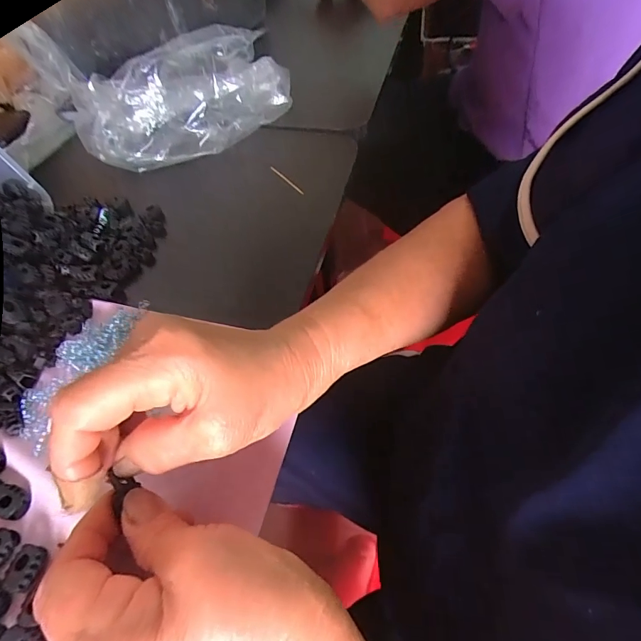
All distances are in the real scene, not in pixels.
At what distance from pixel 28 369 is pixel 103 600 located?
19.7cm

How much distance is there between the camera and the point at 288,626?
0.16 m

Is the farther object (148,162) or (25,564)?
(148,162)

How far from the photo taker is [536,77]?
1.800 ft

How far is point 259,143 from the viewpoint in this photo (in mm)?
453

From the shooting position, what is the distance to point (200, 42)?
45.6cm

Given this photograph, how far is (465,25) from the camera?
0.88 m

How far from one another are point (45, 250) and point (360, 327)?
0.28 metres

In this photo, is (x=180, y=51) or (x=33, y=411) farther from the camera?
(x=180, y=51)

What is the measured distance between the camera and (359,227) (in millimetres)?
1159

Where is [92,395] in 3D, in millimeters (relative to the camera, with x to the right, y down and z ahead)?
(-90, 30, 162)

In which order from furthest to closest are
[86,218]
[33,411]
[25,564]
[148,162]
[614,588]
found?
1. [148,162]
2. [86,218]
3. [33,411]
4. [25,564]
5. [614,588]

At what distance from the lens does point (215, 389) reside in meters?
0.18

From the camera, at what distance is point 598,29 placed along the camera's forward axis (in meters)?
0.51

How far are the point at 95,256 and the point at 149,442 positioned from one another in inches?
8.72

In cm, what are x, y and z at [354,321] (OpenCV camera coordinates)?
(2.0, 0.1, 24.7)

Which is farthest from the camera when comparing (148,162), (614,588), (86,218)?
(148,162)

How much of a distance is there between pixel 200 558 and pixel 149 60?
47.9 centimetres

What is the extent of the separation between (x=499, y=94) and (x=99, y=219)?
1.808 ft

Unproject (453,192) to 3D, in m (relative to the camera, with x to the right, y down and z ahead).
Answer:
(0.254, -0.246, 0.789)

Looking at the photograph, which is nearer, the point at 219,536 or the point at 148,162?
the point at 219,536

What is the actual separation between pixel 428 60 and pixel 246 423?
1016 millimetres

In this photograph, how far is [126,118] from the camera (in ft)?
1.36
